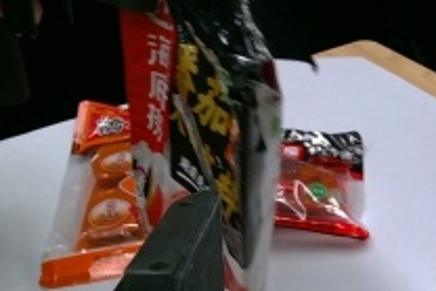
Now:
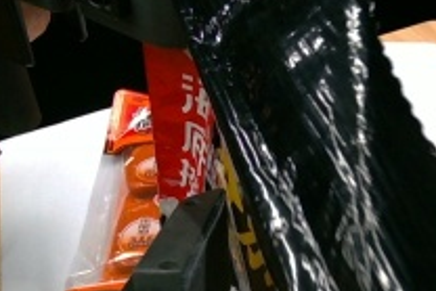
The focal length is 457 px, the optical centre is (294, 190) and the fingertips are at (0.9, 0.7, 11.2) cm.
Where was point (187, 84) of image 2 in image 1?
[152, 41]
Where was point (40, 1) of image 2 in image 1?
out of view
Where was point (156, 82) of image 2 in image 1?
[129, 43]
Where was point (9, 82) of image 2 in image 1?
[7, 65]
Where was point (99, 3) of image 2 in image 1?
out of view
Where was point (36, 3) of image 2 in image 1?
out of view
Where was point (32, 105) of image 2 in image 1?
[23, 82]
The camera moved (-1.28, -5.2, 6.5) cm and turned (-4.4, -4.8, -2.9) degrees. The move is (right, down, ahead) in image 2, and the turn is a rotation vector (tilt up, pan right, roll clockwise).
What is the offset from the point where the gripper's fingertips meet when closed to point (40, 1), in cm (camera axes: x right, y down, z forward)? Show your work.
In image 1: out of view, so can't triangulate
Estimated depth ≈ 13.5 cm
Right of the camera ≈ -7.6 cm
Down from the camera ≈ -5.7 cm
From the fingertips = (right, down, depth) − fingertips = (-7.6, -5.7, 13.5) − (0.9, 0.7, 11.2) = (-8.5, -6.4, 2.3) cm
Between the fingers? no
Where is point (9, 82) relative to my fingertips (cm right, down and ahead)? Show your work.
In image 1: (7, 65)
Lens distortion: small
Without the rotation = (7, 65) rotated by (4.4, 4.8, 2.9) degrees = (59, 20)
Disparity in y = 20 − 82 = -62 px
Pixels from centre = 20 − 190 = -170 px
Depth = (focal length × move down − pixels from centre × move ahead) / disparity = (457 × (-5.2) − (-170) × 6.5) / (-62) = (-2376.4 − (-1105)) / (-62) = -1271.4 / (-62) = 20.5 cm
Right of the camera ≈ -12.9 cm
Down from the camera ≈ -4.9 cm
From the fingertips = (right, down, depth) − fingertips = (-12.9, -4.9, 20.5) − (0.9, 0.7, 11.2) = (-13.8, -5.6, 9.3) cm
Between the fingers? no
